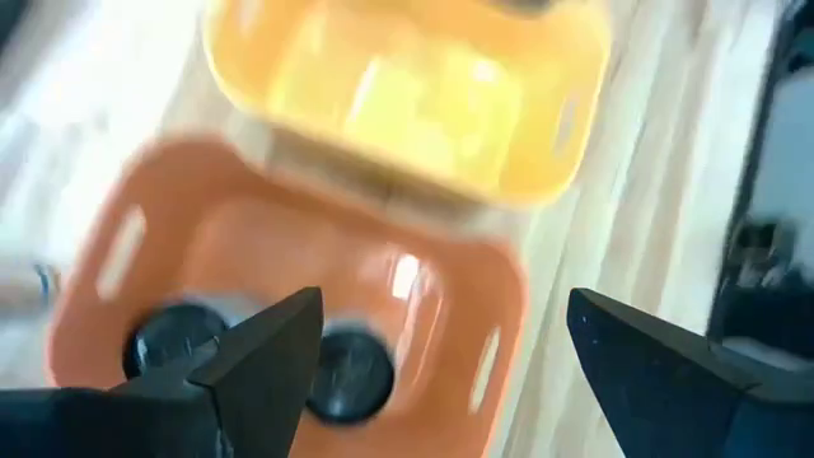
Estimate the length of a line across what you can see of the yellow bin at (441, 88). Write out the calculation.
Physical size ≈ 26.3 cm
Edge pixels: (230, 98), (595, 103)
Apparent size = √((595 - 230)² + (103 - 98)²) = 365 px
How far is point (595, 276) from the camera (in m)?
0.426
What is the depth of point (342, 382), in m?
0.220
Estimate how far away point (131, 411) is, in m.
0.043
